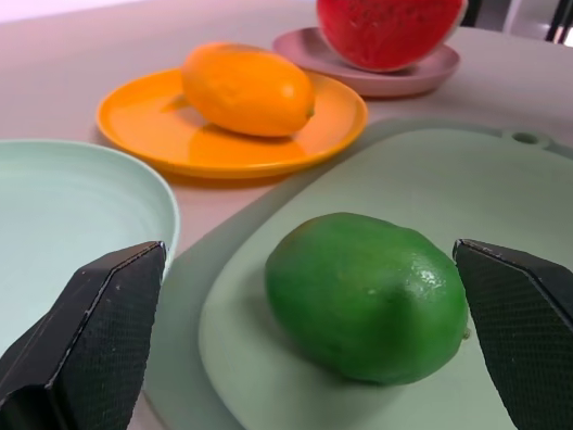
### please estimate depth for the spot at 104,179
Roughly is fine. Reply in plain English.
Estimated at 22 cm.

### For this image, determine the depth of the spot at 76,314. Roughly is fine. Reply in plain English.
About 6 cm from the camera.

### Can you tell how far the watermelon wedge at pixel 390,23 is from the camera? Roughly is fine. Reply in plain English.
Close to 37 cm.

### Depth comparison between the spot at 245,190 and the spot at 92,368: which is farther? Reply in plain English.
The spot at 245,190 is farther.

